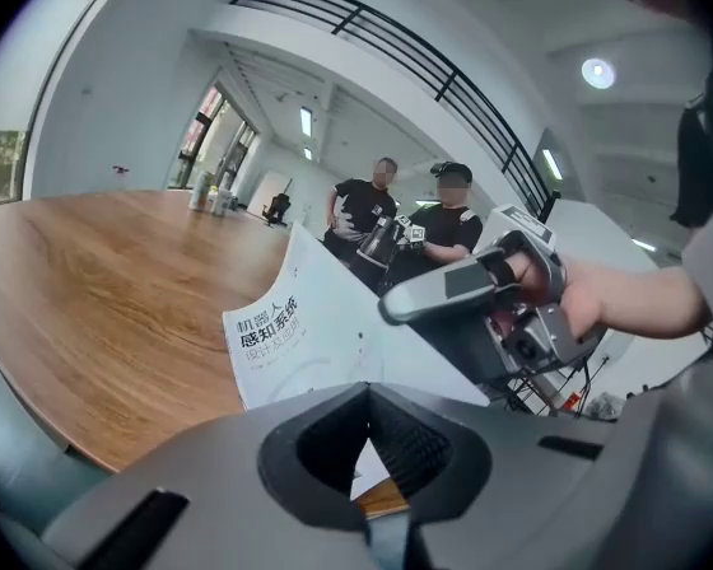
Would you say the surface at [371, 131] or the surface at [229, 382] is farther from the camera?
=> The surface at [371, 131]
is the surface at [223, 181] more distant from the lens than the surface at [498, 218]
=> Yes
Taking 500 mm as the threshold, is the surface at [234, 294] beyond it from the camera?
=> No
I'd like the distance from the camera to the surface at [471, 322].
=> 115 mm
